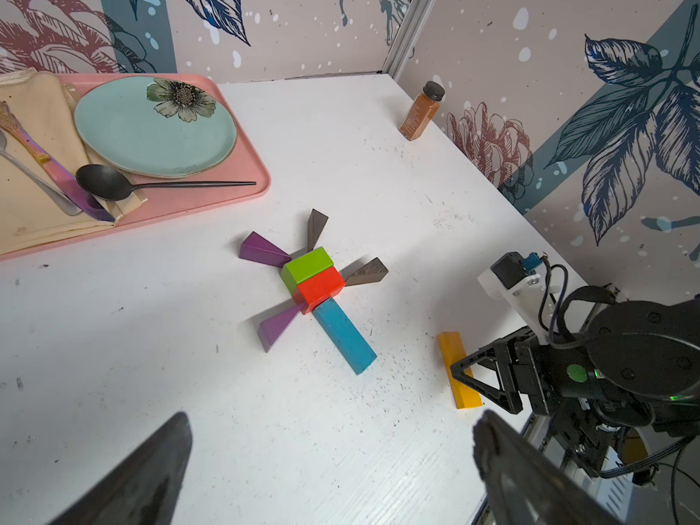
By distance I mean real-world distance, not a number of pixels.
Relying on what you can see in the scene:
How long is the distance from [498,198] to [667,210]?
274mm

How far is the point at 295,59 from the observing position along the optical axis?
63.0 centimetres

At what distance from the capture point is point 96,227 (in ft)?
1.019

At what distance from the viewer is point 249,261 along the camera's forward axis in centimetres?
37.6

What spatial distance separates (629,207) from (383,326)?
0.572 m

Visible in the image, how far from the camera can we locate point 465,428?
0.378 metres

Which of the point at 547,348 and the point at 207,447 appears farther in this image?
the point at 547,348

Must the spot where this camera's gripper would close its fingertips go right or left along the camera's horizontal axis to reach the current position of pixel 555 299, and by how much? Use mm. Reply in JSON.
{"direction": "right", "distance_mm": 211}

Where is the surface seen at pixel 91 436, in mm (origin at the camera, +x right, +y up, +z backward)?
(-220, -139, -240)

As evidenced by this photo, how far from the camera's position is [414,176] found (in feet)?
1.996

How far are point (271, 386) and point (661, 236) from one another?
75.0cm

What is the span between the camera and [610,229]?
644 millimetres

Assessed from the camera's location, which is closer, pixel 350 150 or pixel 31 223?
pixel 31 223

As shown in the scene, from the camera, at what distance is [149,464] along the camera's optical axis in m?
0.072

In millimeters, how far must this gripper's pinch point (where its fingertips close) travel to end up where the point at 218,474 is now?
240

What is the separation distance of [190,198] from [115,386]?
224mm

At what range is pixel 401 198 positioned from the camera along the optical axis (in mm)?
557

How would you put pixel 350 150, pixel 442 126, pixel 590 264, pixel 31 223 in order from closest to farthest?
pixel 31 223, pixel 350 150, pixel 590 264, pixel 442 126

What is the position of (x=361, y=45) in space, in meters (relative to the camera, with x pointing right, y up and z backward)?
(0.026, 0.501, -0.721)

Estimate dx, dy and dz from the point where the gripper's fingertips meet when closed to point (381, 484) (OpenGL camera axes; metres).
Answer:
(0.037, -0.165, -0.215)

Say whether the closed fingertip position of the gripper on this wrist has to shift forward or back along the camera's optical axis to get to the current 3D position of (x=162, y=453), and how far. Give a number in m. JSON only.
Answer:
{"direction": "back", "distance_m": 0.019}

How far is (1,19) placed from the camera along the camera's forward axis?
1.069 feet

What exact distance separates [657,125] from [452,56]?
16.47 inches

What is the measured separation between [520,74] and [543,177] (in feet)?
0.705

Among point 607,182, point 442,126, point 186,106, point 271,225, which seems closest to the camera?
point 271,225

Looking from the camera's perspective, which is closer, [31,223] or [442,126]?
[31,223]

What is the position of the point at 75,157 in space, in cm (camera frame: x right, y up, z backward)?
(-33.5, 12.0, -33.7)
